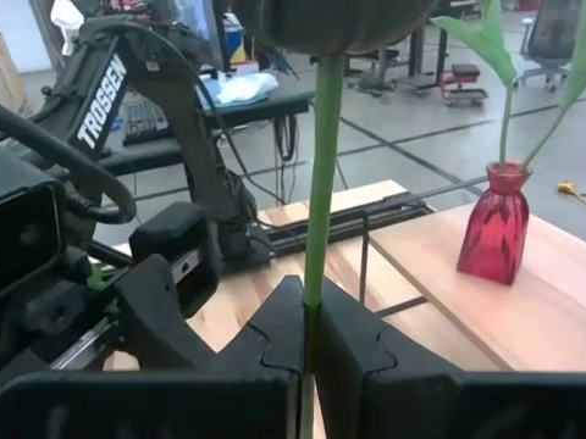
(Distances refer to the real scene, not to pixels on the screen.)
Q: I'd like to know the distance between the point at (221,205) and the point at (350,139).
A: Around 3151 mm.
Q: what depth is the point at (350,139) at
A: Around 3617 mm.
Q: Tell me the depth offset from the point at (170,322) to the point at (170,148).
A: Around 939 mm.
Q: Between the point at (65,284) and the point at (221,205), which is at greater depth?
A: The point at (221,205).
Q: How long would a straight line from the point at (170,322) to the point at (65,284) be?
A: Around 49 mm.
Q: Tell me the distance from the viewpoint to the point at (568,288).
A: Around 388 mm.
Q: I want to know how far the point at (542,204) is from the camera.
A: Around 2440 mm.
